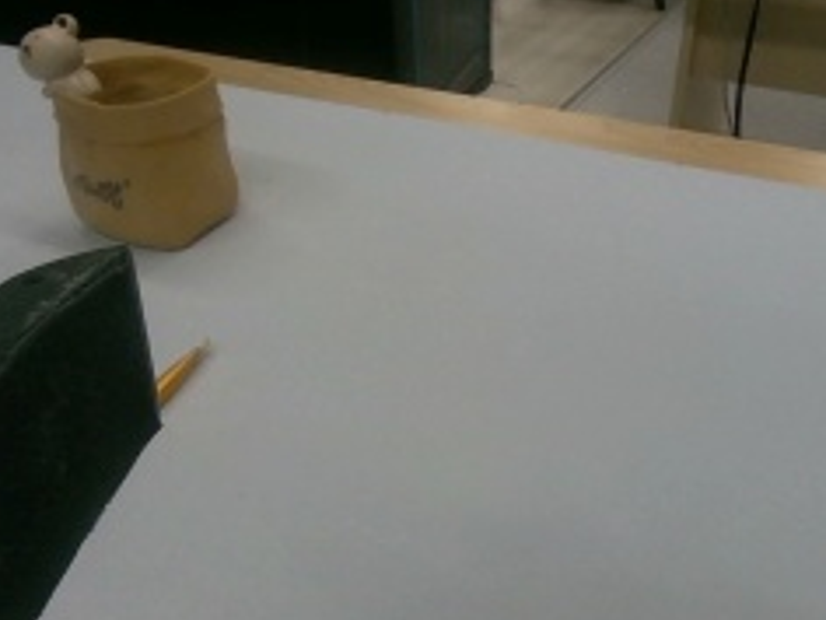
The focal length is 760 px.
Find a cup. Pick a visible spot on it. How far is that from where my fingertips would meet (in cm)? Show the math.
Where the fingertips would meet: at (535, 334), depth ~ 11.2 cm
Cup: at (145, 155), depth ~ 35.0 cm
Ahead = object depth - fingertip depth = 35.0 - 11.2 = 23.8 cm
Right of the fingertips ~ -16.1 cm
Down from the fingertips ~ -6.8 cm
Distance = sqrt(ahead**2 + right**2 + down**2) = sqrt(23.8**2 + (-16.1)**2 + (-6.8)**2) = 29.5 cm
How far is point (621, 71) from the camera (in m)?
2.62
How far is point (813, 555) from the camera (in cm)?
23.0
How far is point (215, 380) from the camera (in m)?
0.30
